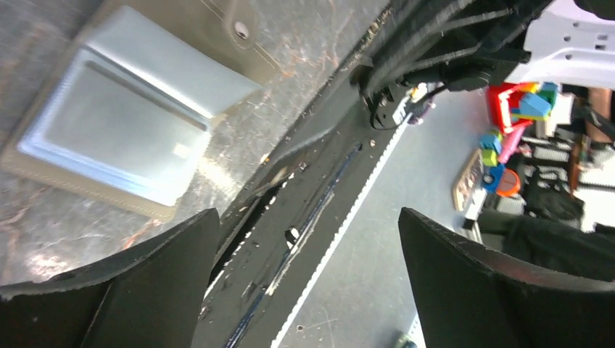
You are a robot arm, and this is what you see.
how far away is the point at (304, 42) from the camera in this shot 316 millimetres
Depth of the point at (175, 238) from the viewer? 101 millimetres
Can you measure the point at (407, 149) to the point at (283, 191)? 255 millimetres
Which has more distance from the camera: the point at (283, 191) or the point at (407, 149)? the point at (407, 149)
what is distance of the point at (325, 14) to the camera 330 millimetres
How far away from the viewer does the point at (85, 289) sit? 61 millimetres
